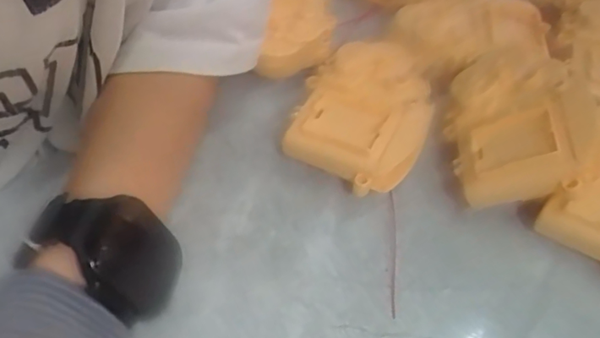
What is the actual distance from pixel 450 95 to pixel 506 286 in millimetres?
115

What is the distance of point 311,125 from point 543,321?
152 mm

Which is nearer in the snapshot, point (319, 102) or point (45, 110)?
point (45, 110)

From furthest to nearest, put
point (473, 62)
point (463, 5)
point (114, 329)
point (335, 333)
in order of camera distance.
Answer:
point (463, 5)
point (473, 62)
point (335, 333)
point (114, 329)

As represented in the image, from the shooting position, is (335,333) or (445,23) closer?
(335,333)

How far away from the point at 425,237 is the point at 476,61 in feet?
0.381

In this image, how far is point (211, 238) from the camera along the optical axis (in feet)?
0.919

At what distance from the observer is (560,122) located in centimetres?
28.0

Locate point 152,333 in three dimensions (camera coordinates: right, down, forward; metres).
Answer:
(-0.067, 0.075, 0.246)

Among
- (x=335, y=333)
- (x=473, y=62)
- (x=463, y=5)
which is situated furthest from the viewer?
(x=463, y=5)

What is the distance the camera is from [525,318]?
10.26 inches

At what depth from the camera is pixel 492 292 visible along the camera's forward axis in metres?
0.269

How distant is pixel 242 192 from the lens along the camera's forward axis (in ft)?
0.984

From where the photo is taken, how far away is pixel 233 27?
288 mm

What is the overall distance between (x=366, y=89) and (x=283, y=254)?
104 mm

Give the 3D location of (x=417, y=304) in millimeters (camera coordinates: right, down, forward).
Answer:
(56, 65, 260)

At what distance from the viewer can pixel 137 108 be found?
27.2 centimetres

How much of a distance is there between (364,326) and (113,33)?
0.181 metres

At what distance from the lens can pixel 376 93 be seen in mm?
304

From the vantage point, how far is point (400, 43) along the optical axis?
0.334 meters

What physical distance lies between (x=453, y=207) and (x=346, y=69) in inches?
3.85

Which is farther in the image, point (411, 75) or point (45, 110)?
point (411, 75)

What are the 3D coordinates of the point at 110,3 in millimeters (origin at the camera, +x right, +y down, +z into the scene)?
(-86, -75, 246)
